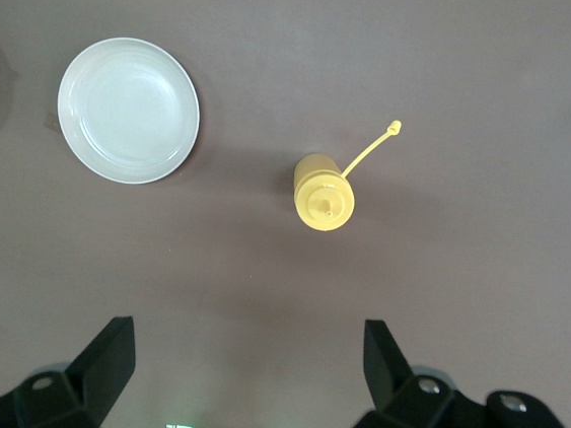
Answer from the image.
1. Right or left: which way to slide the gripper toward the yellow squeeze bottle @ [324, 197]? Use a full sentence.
Horizontally, the yellow squeeze bottle @ [324, 197] is offset from the gripper to the right.
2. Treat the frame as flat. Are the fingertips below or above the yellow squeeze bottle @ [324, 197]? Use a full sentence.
The fingertips appear below the yellow squeeze bottle @ [324, 197] in the frame.
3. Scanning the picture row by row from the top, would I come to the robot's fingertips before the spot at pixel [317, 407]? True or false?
True.
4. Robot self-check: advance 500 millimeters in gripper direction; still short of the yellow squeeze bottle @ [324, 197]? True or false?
false
